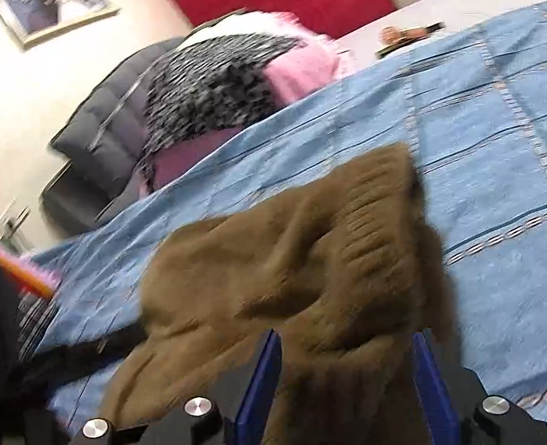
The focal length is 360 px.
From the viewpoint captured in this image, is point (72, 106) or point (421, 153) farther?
point (72, 106)

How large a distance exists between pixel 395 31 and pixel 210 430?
1.628 metres

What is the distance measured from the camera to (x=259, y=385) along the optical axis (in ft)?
0.298

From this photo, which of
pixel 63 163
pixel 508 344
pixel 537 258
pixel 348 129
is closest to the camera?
pixel 508 344

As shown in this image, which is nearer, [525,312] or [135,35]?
[525,312]

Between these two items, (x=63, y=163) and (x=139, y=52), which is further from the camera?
(x=139, y=52)

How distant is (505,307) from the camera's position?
18.2 cm

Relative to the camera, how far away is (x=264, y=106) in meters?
1.053

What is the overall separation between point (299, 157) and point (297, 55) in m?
0.834

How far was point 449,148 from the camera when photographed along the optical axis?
343mm

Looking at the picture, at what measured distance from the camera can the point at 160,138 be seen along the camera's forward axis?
3.906 ft

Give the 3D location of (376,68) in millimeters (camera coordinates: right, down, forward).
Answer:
(171, -277, 578)

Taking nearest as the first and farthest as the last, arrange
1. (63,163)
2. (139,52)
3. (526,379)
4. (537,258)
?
1. (526,379)
2. (537,258)
3. (63,163)
4. (139,52)

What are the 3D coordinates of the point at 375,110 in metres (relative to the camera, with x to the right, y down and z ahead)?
(0.147, -0.170, 0.503)

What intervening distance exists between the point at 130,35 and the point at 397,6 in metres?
2.423

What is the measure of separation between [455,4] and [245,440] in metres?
2.138

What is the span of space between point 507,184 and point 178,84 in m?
1.233

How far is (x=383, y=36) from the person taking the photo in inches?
54.30

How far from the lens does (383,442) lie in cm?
13.5

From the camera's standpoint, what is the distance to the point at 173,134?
1168 millimetres

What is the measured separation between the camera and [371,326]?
151 mm

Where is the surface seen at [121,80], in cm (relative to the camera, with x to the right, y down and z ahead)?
(-89.0, -79.6, 179.5)

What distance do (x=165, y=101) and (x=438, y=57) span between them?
1.036 m
